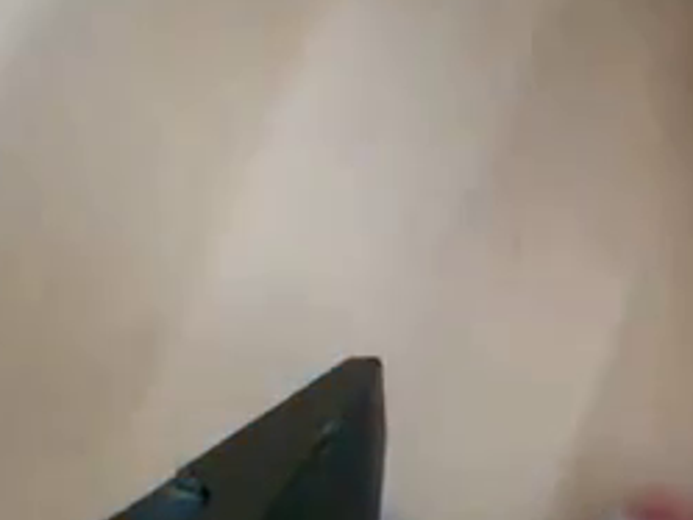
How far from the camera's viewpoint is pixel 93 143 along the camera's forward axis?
0.183 m

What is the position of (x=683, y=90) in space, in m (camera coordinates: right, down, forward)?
(0.087, -0.044, 0.224)

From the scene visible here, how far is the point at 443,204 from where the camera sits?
0.204 meters

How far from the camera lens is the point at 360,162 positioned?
0.652 ft

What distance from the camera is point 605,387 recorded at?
0.709 feet

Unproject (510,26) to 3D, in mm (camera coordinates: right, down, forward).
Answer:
(39, -55, 209)

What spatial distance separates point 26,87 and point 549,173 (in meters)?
0.113

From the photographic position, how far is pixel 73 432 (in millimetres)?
182

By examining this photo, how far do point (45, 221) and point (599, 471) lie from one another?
0.446ft

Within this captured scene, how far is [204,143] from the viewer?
0.621 ft

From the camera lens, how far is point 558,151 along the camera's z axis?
0.699 ft

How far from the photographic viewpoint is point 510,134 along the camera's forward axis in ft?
0.686

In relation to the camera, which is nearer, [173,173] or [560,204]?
[173,173]

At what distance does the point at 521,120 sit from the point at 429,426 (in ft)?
0.243

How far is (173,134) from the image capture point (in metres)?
0.188

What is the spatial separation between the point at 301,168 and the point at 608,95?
0.262ft

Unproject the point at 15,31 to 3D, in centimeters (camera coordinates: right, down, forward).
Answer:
(-6.1, -4.3, 17.9)

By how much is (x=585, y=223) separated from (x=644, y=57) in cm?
4.6

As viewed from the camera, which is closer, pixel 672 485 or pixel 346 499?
pixel 346 499

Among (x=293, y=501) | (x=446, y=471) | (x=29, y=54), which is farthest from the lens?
(x=446, y=471)

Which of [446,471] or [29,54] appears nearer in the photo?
[29,54]

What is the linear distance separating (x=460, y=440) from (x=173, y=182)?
84 mm

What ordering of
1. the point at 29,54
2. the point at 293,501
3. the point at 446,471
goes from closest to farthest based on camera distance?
1. the point at 293,501
2. the point at 29,54
3. the point at 446,471
